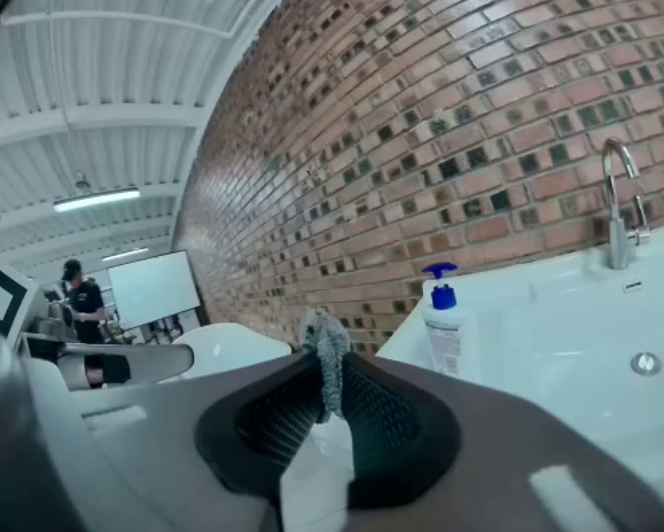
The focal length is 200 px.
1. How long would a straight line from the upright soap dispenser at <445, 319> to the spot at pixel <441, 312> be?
0.9 cm or so.
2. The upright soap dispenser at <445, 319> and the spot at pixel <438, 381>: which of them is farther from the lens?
The upright soap dispenser at <445, 319>, it's more distant.
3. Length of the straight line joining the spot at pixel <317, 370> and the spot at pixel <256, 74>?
Approximately 142.4 cm.
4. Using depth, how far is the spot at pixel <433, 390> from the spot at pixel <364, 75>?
Roughly 80.4 cm.
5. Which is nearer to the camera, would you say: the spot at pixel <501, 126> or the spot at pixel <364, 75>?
The spot at pixel <501, 126>, I think.
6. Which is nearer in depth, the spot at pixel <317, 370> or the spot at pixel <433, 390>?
The spot at pixel <433, 390> is the nearer one.
